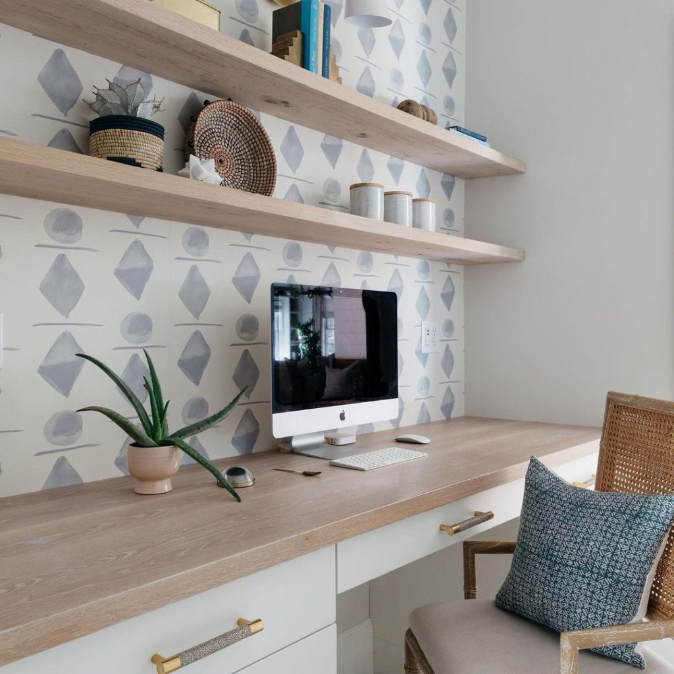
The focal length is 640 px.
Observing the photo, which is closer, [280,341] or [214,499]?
[214,499]

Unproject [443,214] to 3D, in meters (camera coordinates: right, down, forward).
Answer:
(0.43, -0.50, 2.63)

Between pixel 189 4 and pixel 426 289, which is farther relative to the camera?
pixel 426 289

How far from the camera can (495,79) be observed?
2650 millimetres

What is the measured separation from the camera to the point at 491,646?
1269 millimetres

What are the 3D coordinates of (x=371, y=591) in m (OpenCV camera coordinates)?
(0.13, 0.94, 2.38)

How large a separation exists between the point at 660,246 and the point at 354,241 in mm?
1089

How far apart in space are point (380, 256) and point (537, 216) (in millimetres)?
693

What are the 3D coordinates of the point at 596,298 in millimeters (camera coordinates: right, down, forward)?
(959, -143, 2387)

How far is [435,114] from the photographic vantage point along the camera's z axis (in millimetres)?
2230

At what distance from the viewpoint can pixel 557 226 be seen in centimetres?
248

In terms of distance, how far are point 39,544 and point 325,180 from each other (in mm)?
1417

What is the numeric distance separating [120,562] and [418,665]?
2.69 ft

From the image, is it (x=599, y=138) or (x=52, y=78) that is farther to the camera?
(x=599, y=138)

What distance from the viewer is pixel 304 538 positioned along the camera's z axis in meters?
1.08

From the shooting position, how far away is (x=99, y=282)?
1.49 m

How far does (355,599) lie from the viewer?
2.32m

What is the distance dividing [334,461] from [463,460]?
35 cm

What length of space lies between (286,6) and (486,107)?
1115 millimetres

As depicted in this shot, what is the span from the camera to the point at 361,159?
7.29 feet

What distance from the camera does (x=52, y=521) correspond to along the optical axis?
45.4 inches

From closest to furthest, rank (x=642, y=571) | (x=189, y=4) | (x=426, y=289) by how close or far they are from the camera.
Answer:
(x=642, y=571) → (x=189, y=4) → (x=426, y=289)

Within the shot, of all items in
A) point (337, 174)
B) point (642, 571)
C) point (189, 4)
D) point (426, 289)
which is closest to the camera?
point (642, 571)
